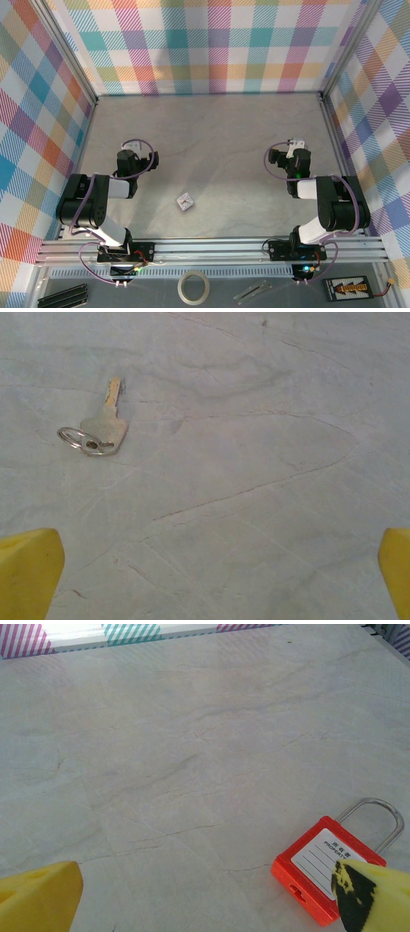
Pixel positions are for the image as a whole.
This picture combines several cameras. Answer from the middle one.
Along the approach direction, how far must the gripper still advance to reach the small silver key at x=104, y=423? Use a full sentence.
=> Along the tool axis, the small silver key at x=104, y=423 sits beyond the tool tip by 8.6 centimeters.
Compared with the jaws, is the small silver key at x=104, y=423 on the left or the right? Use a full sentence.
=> To line up with the small silver key at x=104, y=423, the gripper must shift left.
